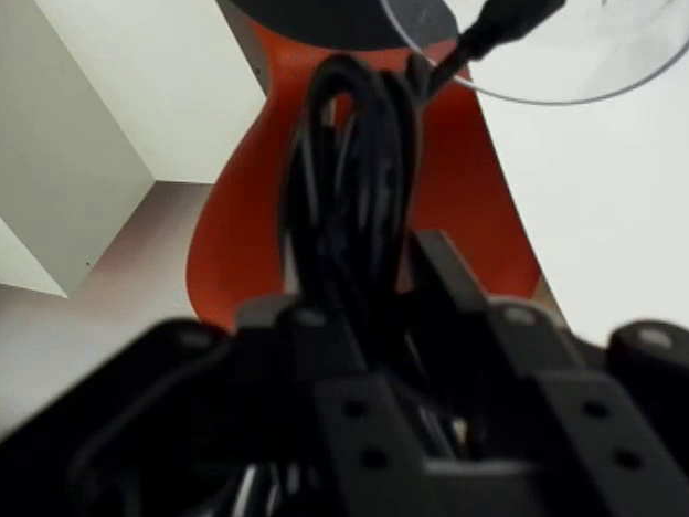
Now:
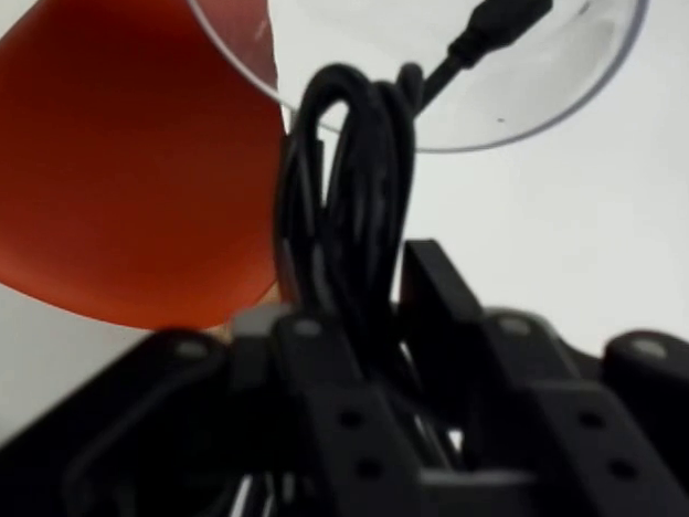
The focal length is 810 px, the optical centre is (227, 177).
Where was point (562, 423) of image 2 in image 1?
on the gripper
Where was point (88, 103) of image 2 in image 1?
hidden
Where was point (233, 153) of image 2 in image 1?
[457, 214]
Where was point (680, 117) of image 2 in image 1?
out of view
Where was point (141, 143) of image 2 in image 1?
hidden
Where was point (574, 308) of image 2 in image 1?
out of view
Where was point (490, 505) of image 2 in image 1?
on the gripper
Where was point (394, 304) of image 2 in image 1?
on the gripper
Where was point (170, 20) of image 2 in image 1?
hidden
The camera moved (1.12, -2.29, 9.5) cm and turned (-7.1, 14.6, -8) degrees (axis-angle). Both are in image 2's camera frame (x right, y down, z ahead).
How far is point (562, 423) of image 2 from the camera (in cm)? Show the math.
Match in image 1: it moves with the camera, so can't triangulate
Estimated depth ≈ 9.2 cm
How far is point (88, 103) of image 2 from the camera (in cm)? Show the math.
Match in image 1: hidden, so can't triangulate
Estimated depth ≈ 68.8 cm
